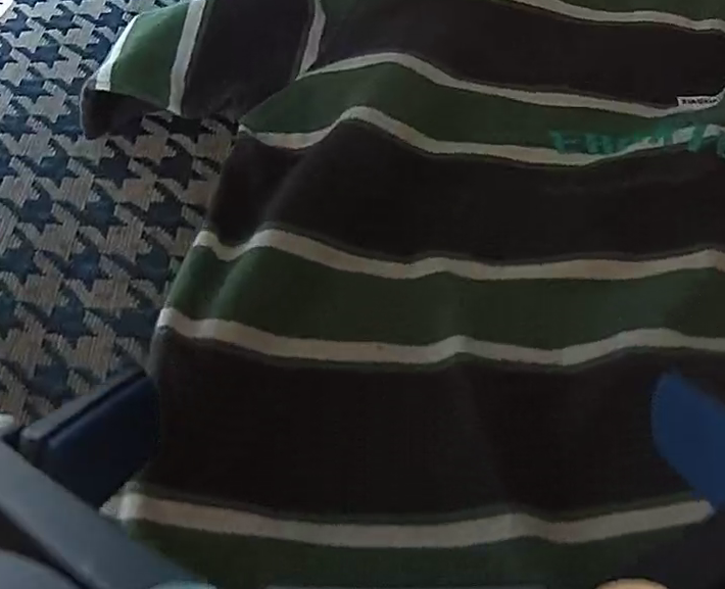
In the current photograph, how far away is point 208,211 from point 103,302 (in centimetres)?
4.5

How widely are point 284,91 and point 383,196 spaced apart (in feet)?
0.190

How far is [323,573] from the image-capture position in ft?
0.578

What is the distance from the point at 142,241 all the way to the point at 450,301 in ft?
0.337

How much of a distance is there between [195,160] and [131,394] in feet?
0.513

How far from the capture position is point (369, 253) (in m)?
0.232

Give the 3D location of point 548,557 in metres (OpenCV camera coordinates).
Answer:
(0.045, 0.066, 0.177)

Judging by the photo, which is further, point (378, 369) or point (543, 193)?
point (543, 193)

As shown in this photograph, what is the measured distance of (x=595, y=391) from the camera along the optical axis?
204 millimetres

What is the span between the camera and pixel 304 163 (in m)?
0.246

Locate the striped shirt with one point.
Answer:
[553, 210]

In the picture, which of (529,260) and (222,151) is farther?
(222,151)

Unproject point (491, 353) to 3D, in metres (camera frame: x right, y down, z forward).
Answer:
(0.036, 0.017, 0.213)

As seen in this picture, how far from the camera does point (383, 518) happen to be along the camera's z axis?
18.5 centimetres

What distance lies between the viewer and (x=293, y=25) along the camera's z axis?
0.273 metres

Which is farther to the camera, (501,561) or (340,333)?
(340,333)

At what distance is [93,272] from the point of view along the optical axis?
0.782 ft

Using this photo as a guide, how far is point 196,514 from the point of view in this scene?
181 mm
